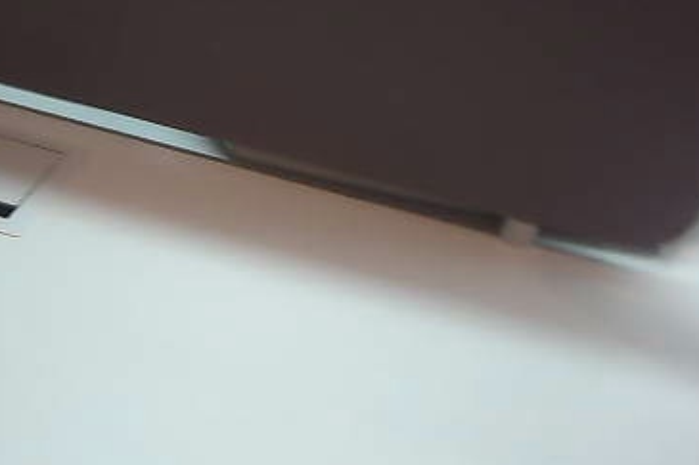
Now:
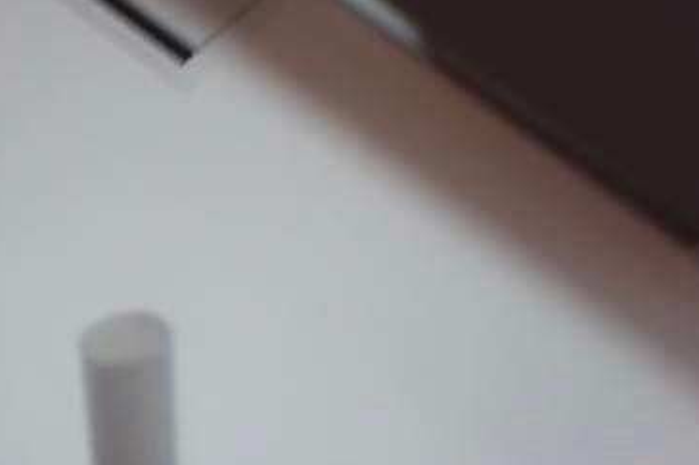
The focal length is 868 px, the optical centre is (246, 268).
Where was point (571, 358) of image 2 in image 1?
[421, 343]
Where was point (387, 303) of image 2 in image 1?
[243, 347]
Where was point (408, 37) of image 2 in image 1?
[203, 148]
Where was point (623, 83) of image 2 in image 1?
[377, 117]
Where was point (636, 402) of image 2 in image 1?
[490, 360]
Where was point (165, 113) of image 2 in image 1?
[0, 261]
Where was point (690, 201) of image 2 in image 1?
[475, 192]
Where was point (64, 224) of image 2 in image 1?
out of view
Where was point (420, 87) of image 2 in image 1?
[225, 181]
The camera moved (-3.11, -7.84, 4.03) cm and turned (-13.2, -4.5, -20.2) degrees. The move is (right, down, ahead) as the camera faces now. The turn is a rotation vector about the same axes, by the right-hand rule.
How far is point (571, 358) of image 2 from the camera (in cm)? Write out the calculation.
Match in image 1: (421, 343)
Lens distortion: small
Corrected for the turn = (421, 343) rotated by (13.2, 4.5, 20.2) degrees = (489, 215)
Shift in y = 215 − 358 = -143 px
Pixels from centre = 215 − 268 = -53 px
Depth = (focal length × move down − pixels from centre × move ahead) / shift = (868 × (-7.84) − (-53) × 4.03) / (-143) = (-6805.12 − (-213.59)) / (-143) = -6591.53 / (-143) = 46.1 cm
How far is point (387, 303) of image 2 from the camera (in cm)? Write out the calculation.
Match in image 1: (243, 347)
Lens distortion: small
Corrected for the turn = (243, 347) rotated by (13.2, 4.5, 20.2) degrees = (318, 156)
Shift in y = 156 − 303 = -147 px
Pixels from centre = 156 − 268 = -112 px
Depth = (focal length × move down − pixels from centre × move ahead) / shift = (868 × (-7.84) − (-112) × 4.03) / (-147) = (-6805.12 − (-451.36)) / (-147) = -6353.76 / (-147) = 43.2 cm
